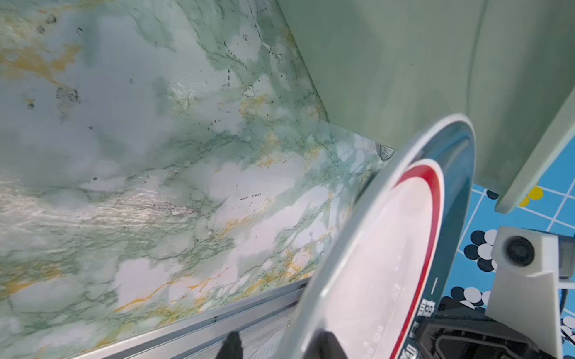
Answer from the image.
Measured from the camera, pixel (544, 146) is 0.17 meters away.
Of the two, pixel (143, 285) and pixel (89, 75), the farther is pixel (143, 285).
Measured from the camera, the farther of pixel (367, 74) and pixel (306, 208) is pixel (306, 208).
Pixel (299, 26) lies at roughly 0.23 meters from the camera.
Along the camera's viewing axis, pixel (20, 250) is 0.14 meters out.
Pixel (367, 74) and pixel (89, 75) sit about 0.19 meters from each other.
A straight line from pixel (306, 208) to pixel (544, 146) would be 0.25 meters long.
